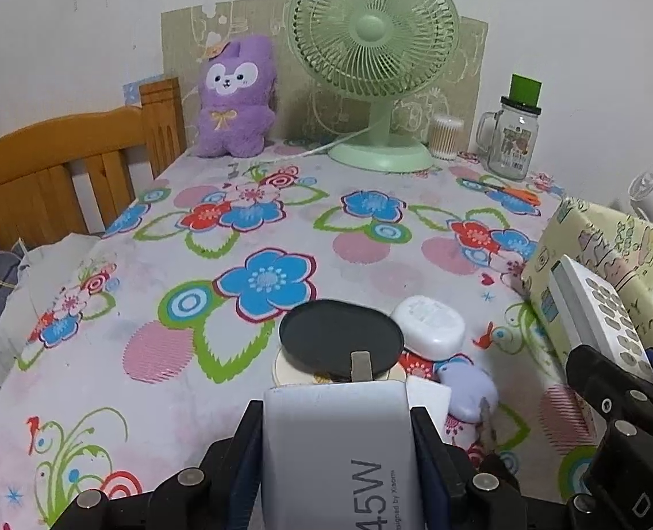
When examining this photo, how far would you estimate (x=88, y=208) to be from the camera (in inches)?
27.08

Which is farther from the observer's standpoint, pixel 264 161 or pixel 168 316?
pixel 264 161

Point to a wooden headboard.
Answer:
[42, 176]

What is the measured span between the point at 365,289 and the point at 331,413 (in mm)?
189

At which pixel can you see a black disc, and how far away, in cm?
[339, 337], 20.3 cm

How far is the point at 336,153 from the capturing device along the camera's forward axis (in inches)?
21.23

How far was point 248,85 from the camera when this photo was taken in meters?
0.506

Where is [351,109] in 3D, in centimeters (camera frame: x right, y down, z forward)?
(4.4, -29.3, 61.7)

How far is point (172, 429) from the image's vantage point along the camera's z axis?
0.173 m

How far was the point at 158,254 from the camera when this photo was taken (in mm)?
319

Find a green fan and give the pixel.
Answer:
(375,58)

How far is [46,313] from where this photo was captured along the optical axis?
24.7 cm

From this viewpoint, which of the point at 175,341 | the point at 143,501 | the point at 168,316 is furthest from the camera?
the point at 168,316

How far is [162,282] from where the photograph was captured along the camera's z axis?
0.283m

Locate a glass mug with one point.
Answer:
(510, 140)

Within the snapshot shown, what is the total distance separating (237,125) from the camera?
0.522m

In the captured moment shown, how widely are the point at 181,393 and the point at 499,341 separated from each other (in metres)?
0.223

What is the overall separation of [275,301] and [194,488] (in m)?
0.203

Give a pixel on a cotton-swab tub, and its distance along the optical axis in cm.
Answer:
(446, 136), 56.7 cm

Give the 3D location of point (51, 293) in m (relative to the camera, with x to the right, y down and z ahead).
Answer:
(-0.367, 0.021, 0.367)

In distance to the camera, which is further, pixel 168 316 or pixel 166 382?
pixel 168 316

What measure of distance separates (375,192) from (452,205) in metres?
0.099

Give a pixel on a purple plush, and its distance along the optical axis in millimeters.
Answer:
(234, 98), 505 millimeters
